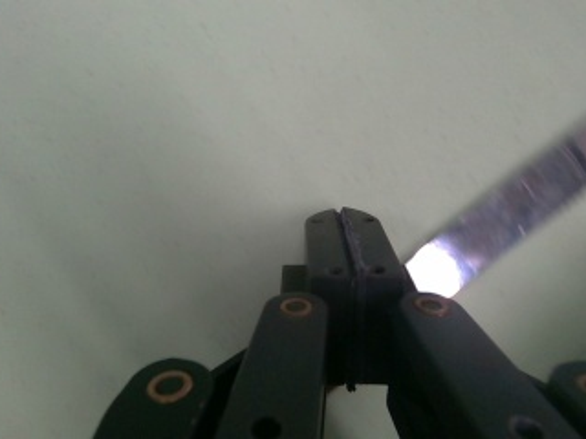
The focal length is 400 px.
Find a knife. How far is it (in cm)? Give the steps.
Pixel: (491, 225)
Edges: (527, 164), (562, 207)
Size in the image = √((562 − 527)² + (207 − 164)²) = 55 px
Actual size ≈ 1.5 cm
Depth = focal length × actual size ÷ size in the image = 400 × 1.5 ÷ 55 = 10.9 cm
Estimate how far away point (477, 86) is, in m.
0.113
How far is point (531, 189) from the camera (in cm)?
11.2
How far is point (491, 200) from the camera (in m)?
0.112
